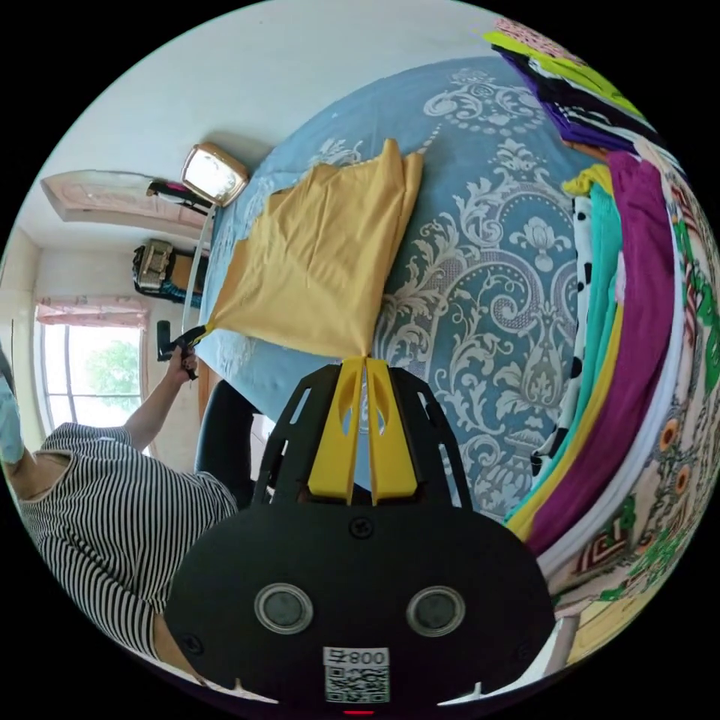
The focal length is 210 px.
distance the spot at 217,226 to the spot at 547,388 (centimeters) = 186.0
distance from the spot at 511,369 to the spot at 528,485 (centimeters) = 14.1
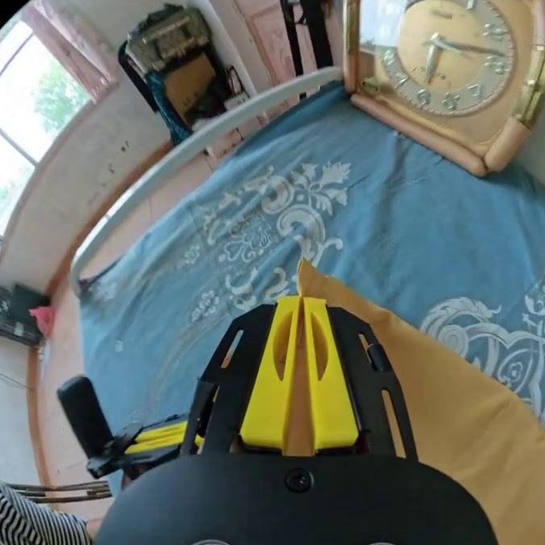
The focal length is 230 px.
distance the spot at 226,500 to the spot at 323,189 (centimeters) = 45.9
distance from the spot at 356,127 to the spot at 383,109 (centimeters) = 8.5
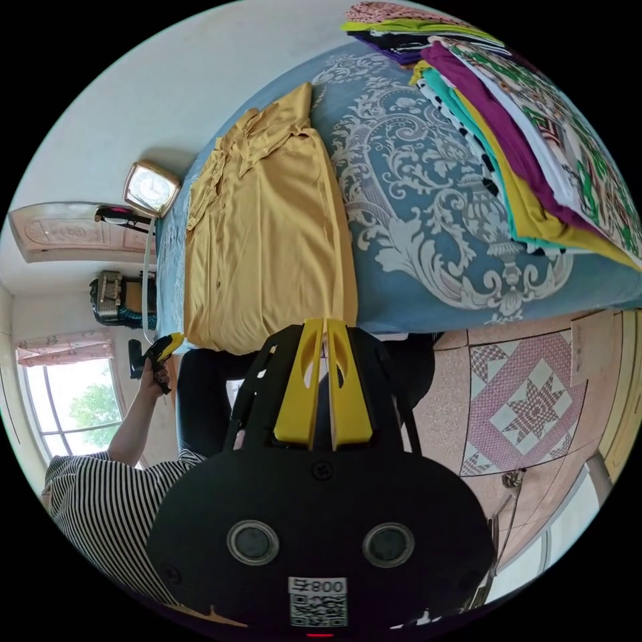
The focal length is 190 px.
distance the spot at 435,326 to the spot at 412,194 (centimeters) = 19.3
distance from the spot at 395,174 to the spot at 451,366 (centimeters) = 82.4
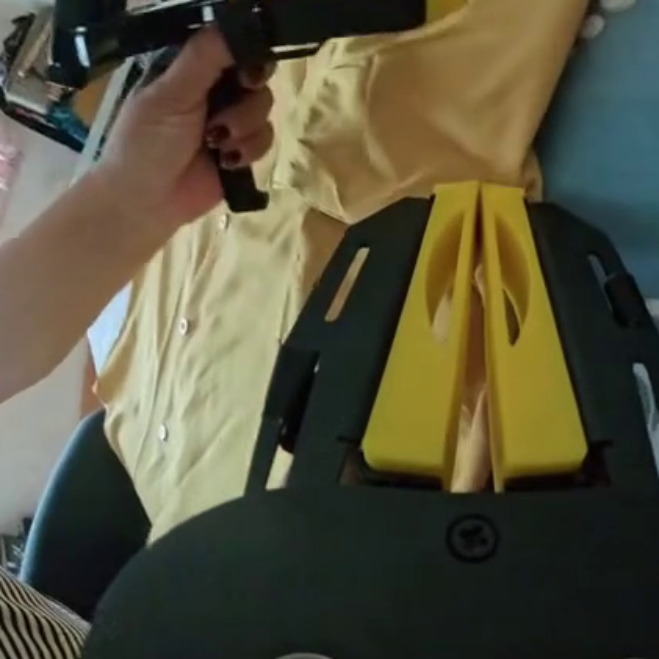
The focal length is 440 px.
distance the spot at 97,93 to the spot at 169,270 (centimeters) = 285.2
distance from the spot at 168,376 to the spot at 219,359 (centimeters) = 15.7
